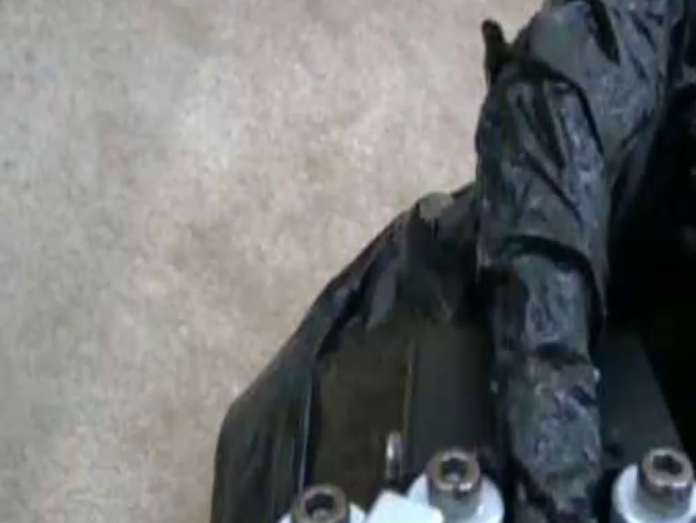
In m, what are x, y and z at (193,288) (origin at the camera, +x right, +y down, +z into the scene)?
(-0.111, 0.016, 0.522)

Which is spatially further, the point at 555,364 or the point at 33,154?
the point at 33,154

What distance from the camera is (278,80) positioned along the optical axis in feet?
2.238

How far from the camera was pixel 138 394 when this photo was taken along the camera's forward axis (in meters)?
0.464

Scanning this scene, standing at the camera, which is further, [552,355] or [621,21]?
[621,21]

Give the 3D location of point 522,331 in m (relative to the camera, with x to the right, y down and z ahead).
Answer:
(0.026, 0.008, 0.098)

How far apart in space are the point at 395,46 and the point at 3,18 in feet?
1.283

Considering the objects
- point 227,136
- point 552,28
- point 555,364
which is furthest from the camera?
point 227,136

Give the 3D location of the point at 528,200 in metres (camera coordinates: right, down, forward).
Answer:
(0.030, -0.008, 0.107)

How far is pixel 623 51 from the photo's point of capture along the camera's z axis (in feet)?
0.398

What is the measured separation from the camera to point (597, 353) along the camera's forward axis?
0.340ft

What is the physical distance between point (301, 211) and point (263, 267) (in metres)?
0.067

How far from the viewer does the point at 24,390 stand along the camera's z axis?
43.9 cm

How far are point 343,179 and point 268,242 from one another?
0.108 m

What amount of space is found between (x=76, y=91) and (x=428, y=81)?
378 millimetres

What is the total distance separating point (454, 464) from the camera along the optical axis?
0.293 ft

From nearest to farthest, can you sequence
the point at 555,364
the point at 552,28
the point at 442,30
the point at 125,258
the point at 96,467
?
the point at 555,364 → the point at 552,28 → the point at 96,467 → the point at 125,258 → the point at 442,30

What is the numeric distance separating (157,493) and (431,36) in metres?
0.562

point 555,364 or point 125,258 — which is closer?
point 555,364

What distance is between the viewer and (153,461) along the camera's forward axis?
444 millimetres

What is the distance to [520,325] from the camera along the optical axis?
0.098 m

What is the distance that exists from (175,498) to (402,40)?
0.515 metres

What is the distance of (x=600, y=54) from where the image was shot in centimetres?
12.2
